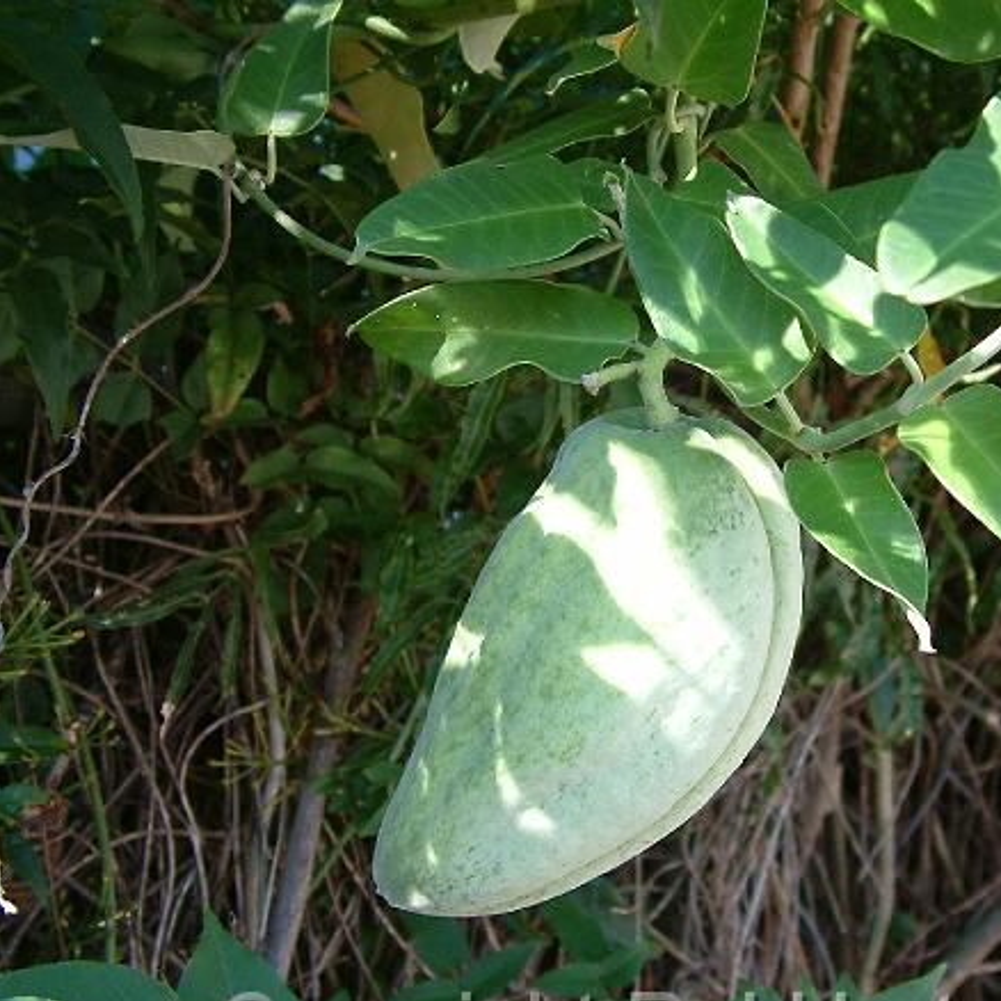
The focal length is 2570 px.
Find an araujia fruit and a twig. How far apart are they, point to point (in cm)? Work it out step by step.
Araujia fruit: at (602, 668), depth: about 47.3 cm
Twig: at (316, 794), depth: about 73.8 cm
Gap in the image plane: about 10.7 cm
Depth gap = 73.8 - 47.3 = 26.5 cm
Total distance = sqrt(gap in the image plane^2 + depth gap^2) = sqrt(10.7^2 + 26.5^2) = 28.6 cm
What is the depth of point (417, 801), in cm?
49.2
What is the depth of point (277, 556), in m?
0.757
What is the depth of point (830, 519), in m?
0.486
